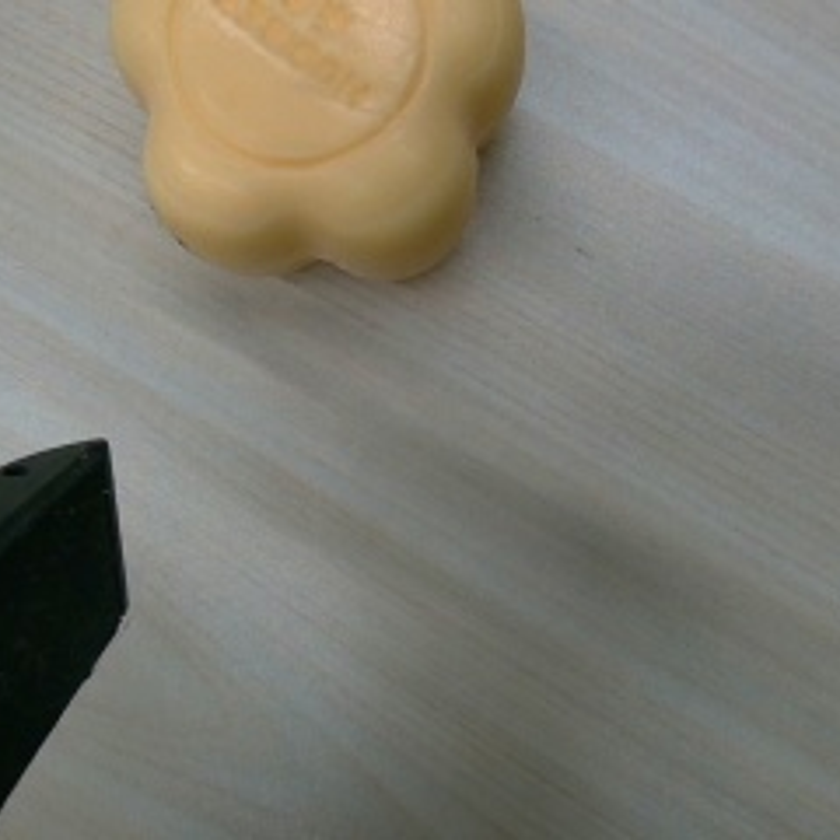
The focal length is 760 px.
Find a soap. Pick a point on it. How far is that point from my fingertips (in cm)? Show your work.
Where the fingertips would meet: pixel (478, 463), depth: about 11.2 cm
Soap: pixel (316, 120), depth: about 10.7 cm
Forward = object depth - fingertip depth = 10.7 - 11.2 = -0.5 cm
Right of the fingertips: about -2.3 cm
Down from the fingertips: about -4.9 cm
Distance = sqrt(forward^2 + right^2 + down^2) = sqrt((-0.5)^2 + (-2.3)^2 + (-4.9)^2) = 5.4 cm
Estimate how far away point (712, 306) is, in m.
0.137
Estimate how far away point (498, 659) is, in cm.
13.8
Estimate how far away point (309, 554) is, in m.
0.142
